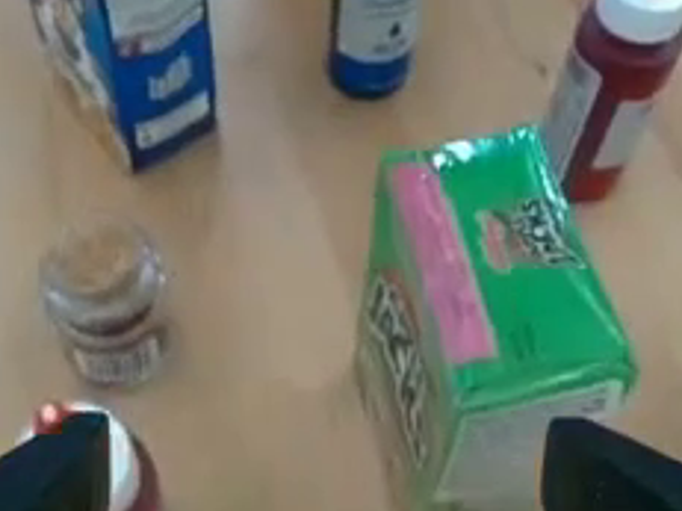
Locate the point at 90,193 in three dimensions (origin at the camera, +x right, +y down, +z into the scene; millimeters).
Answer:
(-101, -25, 375)

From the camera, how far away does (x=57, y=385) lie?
0.33 m

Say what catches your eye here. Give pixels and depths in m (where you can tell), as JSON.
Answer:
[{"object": "green cereal box", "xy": [485, 335], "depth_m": 0.208}, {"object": "small red-capped jar", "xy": [116, 506]}]

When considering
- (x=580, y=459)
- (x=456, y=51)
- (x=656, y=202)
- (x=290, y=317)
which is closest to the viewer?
(x=580, y=459)

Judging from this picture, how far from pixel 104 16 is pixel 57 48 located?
0.240 feet

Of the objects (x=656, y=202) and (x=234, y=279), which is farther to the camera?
(x=656, y=202)

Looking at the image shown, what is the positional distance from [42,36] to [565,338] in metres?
0.27

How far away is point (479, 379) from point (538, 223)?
0.04 meters

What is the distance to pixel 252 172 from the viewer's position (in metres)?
0.38

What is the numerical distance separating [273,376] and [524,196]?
0.454ft

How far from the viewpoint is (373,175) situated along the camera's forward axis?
386mm

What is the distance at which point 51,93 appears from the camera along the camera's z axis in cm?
40.2

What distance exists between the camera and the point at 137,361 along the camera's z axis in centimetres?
31.9

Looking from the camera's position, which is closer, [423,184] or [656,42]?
[423,184]

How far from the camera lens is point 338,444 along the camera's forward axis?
324 mm

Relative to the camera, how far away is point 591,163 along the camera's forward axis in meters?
0.36

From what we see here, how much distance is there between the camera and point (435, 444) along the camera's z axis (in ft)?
0.75

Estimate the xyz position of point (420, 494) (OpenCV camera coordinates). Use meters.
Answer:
(0.021, 0.065, 0.261)
